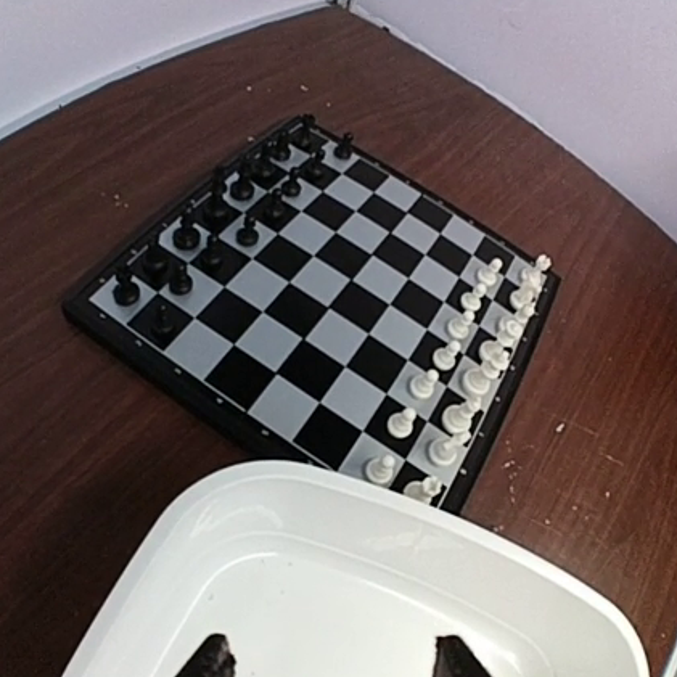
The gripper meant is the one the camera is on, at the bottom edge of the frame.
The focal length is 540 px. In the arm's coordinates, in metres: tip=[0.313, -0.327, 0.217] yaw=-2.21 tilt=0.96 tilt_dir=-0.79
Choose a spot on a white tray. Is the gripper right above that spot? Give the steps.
White tray: pixel (332, 578)
Where the gripper would land: (253, 660)
Offset right in the image ≈ 0.042 m
Offset up in the image ≈ 0.049 m
Image right, in the arm's axes = (cos(yaw), sin(yaw)) = (cos(-2.21), sin(-2.21)) = (-0.597, -0.803)
Image up, in the arm's axes = (-sin(yaw), cos(yaw)) = (0.803, -0.597)
Move = offset right · image right + offset up · image up = 0.042 · (-0.597, -0.803) + 0.049 · (0.803, -0.597) = (0.014, -0.063) m
Target = tip + move = (0.313, -0.327) + (0.014, -0.063) = (0.327, -0.390) m
Distance to move = √(0.014² + (-0.063)²) = 0.065 m
Lined up (within 0.02 m)? 0.065 ≥ 0.02, so no
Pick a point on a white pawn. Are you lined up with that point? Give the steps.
White pawn: pixel (402, 422)
Where the gripper would land: (253, 660)
Offset right in the image ≈ 0.078 m
Offset up in the image ≈ 0.139 m
Image right, in the arm's axes = (cos(yaw), sin(yaw)) = (cos(-2.21), sin(-2.21)) = (-0.597, -0.803)
Image up, in the arm's axes = (-sin(yaw), cos(yaw)) = (0.803, -0.597)
Move = offset right · image right + offset up · image up = 0.078 · (-0.597, -0.803) + 0.139 · (0.803, -0.597) = (0.065, -0.146) m
Target = tip + move = (0.313, -0.327) + (0.065, -0.146) = (0.378, -0.473) m
Distance to move = √(0.065² + (-0.146)²) = 0.160 m
Lined up (within 0.02 m)? 0.160 ≥ 0.02, so no
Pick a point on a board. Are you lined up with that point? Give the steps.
Board: pixel (295, 341)
Where the gripper would land: (253, 660)
Offset right in the image ≈ 0.013 m
Offset up in the image ≈ 0.193 m
Image right, in the arm's axes = (cos(yaw), sin(yaw)) = (cos(-2.21), sin(-2.21)) = (-0.597, -0.803)
Image up, in the arm's axes = (-sin(yaw), cos(yaw)) = (0.803, -0.597)
Move = offset right · image right + offset up · image up = 0.013 · (-0.597, -0.803) + 0.193 · (0.803, -0.597) = (0.147, -0.126) m
Target = tip + move = (0.313, -0.327) + (0.147, -0.126) = (0.460, -0.453) m
Distance to move = √(0.147² + (-0.126)²) = 0.194 m
Lined up (within 0.02 m)? 0.194 ≥ 0.02, so no
